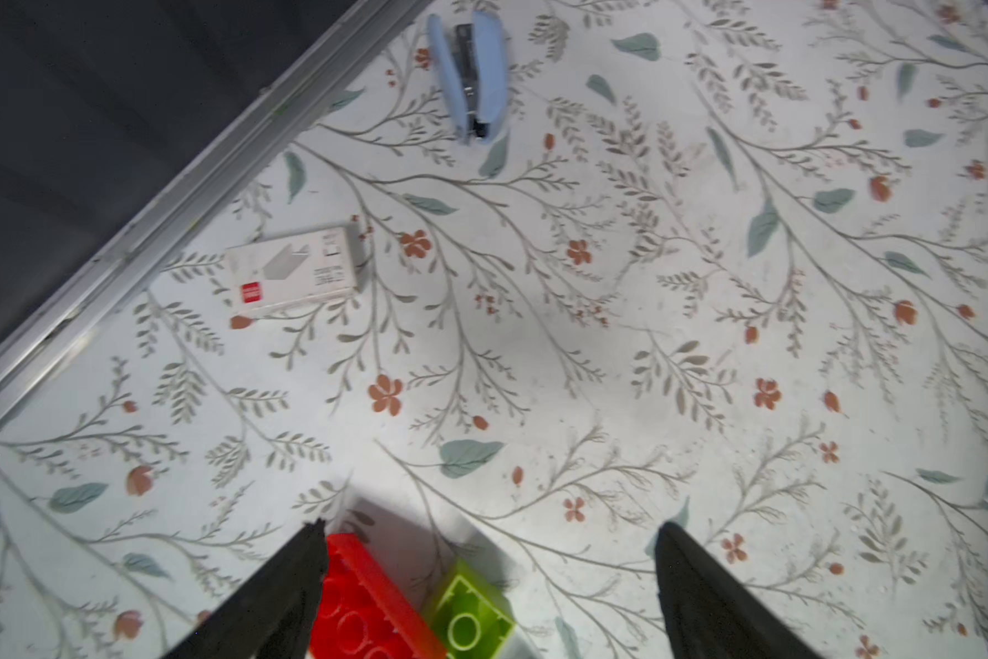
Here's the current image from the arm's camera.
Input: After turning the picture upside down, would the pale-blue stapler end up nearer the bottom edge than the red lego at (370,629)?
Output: Yes
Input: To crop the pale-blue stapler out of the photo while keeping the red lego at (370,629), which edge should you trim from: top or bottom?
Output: Top
